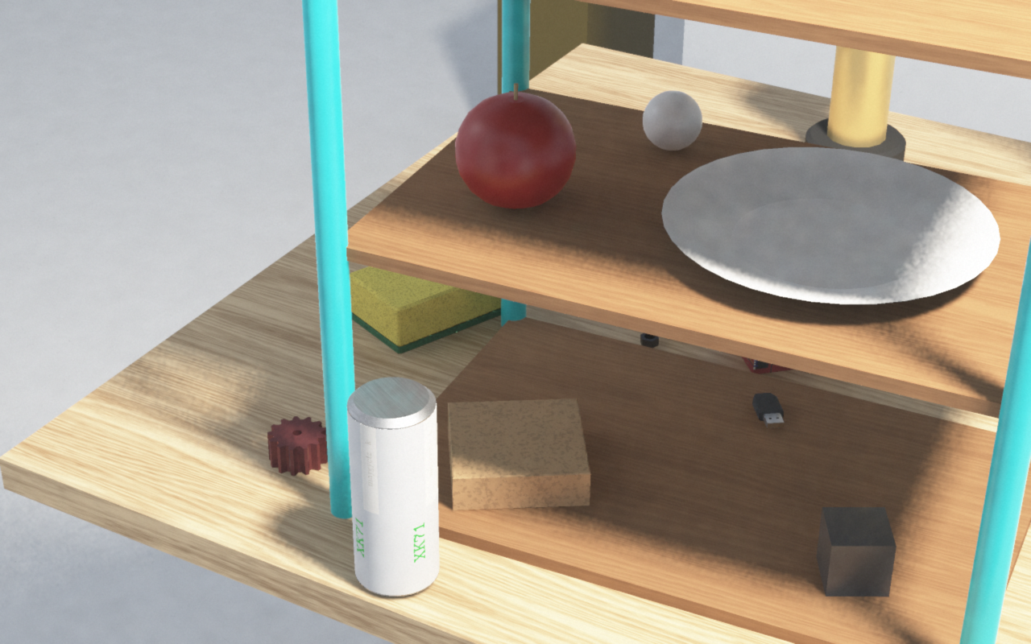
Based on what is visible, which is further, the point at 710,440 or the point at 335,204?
the point at 710,440

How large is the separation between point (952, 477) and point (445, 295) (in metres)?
0.398

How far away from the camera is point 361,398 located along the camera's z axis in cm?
107.4

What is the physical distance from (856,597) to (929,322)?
0.634 ft

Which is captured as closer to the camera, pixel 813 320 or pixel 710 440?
pixel 813 320

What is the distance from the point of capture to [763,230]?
3.638ft

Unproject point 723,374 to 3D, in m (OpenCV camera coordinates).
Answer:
(0.153, 0.039, 1.331)

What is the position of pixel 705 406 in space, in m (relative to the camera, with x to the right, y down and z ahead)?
(0.135, 0.061, 1.294)

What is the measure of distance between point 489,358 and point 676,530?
0.789 feet

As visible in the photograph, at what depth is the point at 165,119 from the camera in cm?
383.3

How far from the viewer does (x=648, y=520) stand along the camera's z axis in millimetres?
1180

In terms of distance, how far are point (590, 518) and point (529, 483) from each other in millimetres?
46

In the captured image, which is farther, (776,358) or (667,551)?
(667,551)

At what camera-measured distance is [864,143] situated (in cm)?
160.2

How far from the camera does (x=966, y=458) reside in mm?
1242

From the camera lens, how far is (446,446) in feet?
4.100

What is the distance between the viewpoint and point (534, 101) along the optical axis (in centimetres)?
111.4
